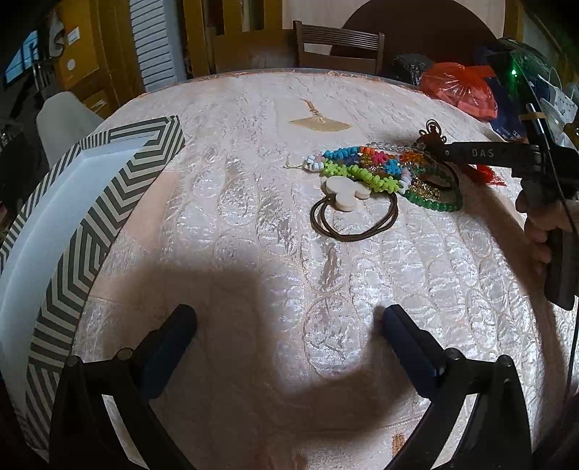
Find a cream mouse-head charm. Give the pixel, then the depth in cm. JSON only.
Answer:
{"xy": [344, 192], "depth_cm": 15.8}

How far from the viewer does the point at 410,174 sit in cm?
15.7

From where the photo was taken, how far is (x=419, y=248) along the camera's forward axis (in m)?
0.136

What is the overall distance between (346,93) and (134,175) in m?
0.359

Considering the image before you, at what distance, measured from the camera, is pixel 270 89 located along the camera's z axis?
32.6cm

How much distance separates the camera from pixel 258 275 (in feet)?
0.409

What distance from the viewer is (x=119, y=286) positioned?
0.116 m

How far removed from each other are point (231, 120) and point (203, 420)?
0.972ft

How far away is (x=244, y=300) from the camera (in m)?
0.116

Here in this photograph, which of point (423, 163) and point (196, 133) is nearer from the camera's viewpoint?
point (423, 163)

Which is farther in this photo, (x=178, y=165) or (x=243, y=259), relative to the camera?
(x=178, y=165)

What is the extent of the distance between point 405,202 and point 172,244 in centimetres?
18.0

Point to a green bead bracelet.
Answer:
(434, 203)

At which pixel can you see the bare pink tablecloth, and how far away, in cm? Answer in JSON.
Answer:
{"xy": [253, 217], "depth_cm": 15.0}

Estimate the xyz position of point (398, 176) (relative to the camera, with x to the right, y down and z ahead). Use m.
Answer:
(0.085, -0.052, 0.154)

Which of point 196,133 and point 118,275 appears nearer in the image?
point 118,275

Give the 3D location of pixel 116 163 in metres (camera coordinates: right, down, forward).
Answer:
(-0.214, -0.098, 0.200)

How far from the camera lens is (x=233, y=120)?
0.803ft

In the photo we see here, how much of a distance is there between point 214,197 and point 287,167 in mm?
67

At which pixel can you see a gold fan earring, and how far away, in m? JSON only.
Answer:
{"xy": [320, 123], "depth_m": 0.238}

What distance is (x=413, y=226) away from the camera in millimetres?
148
